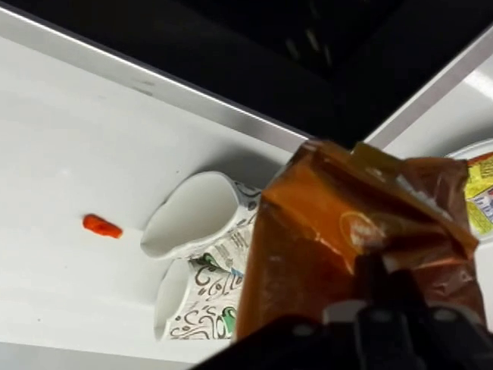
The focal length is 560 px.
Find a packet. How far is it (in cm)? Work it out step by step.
Location: (359, 202)
Edge pixels: (252, 240), (467, 226)
Apparent size = sqrt((467 - 252)^2 + (240 - 226)^2) = 215 px
True size ≈ 6.6 cm
Distance = focal length * true size / apparent size = 560 * 6.6 / 215 = 17.2 cm
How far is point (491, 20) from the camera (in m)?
0.310
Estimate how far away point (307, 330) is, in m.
0.119
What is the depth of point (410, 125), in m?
0.366
